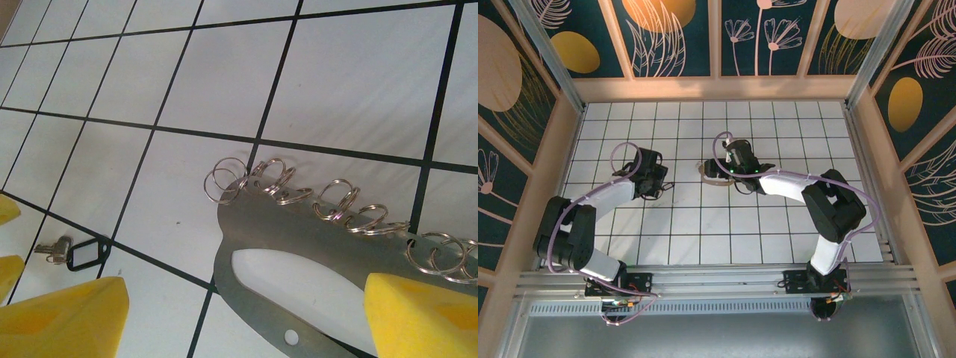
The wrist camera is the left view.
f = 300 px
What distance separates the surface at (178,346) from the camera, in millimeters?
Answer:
The surface at (178,346) appears at a camera distance of 183 millimeters.
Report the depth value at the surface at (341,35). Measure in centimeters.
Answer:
Looking through the camera, the surface at (341,35) is about 19.6 centimeters away.
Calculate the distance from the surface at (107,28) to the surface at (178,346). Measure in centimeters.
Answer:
The direct distance between the surface at (107,28) and the surface at (178,346) works out to 33.7 centimeters.
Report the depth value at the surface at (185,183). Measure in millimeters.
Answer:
Relative to the camera, the surface at (185,183) sits at a depth of 218 millimeters.
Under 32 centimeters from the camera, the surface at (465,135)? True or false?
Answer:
true
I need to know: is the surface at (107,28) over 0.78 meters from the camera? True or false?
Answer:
false
